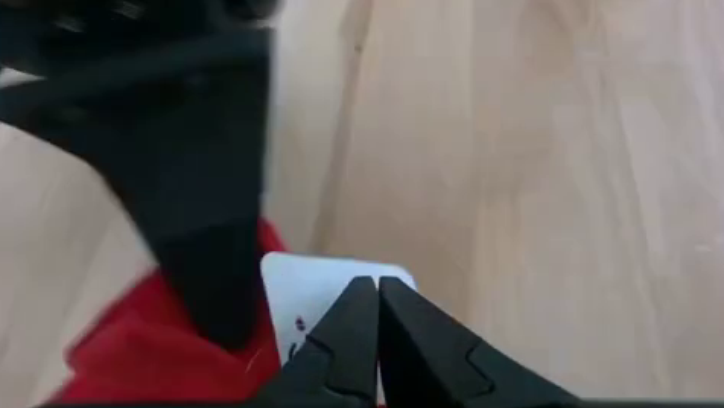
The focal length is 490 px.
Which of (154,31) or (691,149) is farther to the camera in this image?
(691,149)

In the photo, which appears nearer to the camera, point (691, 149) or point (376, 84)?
point (691, 149)

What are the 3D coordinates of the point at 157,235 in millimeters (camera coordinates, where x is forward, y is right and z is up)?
(113, -48, -7)

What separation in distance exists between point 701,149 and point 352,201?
10.9cm

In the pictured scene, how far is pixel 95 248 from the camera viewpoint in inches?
7.50

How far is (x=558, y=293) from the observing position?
0.140 m

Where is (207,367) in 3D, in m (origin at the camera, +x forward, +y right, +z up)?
(0.123, -0.040, -0.042)

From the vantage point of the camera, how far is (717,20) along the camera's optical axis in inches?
7.14

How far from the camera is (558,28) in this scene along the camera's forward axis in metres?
0.198

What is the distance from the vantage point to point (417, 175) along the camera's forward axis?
0.174 meters

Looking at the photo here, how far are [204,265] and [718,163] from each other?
0.491 ft

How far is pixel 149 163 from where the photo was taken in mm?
107

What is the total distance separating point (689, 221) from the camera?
0.143 meters

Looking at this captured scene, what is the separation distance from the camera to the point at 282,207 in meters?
0.180

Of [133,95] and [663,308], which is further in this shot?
[663,308]

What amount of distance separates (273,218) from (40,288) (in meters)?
0.099

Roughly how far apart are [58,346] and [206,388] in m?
0.084
